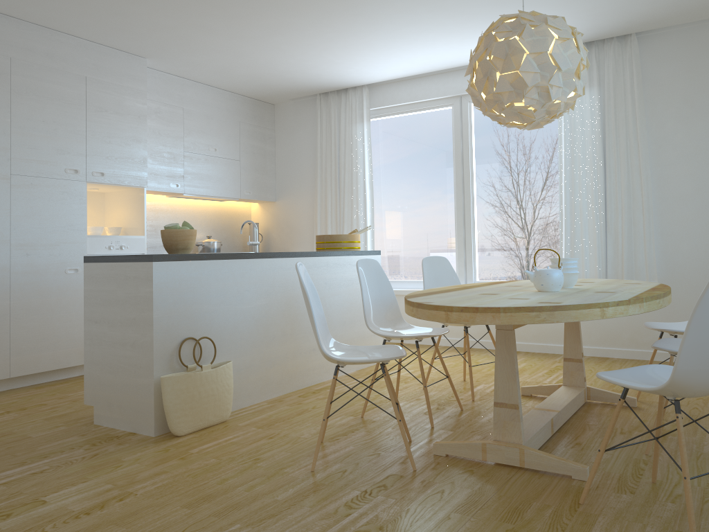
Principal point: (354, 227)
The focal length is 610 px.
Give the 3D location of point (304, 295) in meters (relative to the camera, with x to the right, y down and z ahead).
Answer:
(-0.22, 0.30, 2.73)

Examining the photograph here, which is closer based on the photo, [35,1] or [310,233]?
[35,1]

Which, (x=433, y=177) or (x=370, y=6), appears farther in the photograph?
(x=433, y=177)

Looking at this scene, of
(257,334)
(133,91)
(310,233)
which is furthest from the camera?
(310,233)

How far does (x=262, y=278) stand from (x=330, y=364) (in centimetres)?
100

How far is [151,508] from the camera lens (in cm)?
229

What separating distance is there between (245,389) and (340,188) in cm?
321

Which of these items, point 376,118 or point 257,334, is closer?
point 257,334

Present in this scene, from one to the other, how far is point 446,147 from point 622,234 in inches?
74.1

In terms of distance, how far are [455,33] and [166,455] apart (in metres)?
3.80

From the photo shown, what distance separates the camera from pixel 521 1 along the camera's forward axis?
14.4ft

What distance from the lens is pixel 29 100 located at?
4544mm

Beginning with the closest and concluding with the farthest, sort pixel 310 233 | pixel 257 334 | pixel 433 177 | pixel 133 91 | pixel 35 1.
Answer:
pixel 257 334 → pixel 35 1 → pixel 133 91 → pixel 433 177 → pixel 310 233

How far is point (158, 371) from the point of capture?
3.23 metres

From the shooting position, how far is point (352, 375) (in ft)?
15.4

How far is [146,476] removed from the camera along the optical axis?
262 cm

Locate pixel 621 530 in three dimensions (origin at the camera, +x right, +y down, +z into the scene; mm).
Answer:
(884, 1005, 2029)

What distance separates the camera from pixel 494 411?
2712mm

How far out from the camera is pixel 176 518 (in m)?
2.20

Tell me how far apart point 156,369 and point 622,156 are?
402 centimetres

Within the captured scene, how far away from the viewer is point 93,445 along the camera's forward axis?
3064mm

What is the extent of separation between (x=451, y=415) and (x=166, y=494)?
1667 millimetres

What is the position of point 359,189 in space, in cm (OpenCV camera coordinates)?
(5, -40, 649)
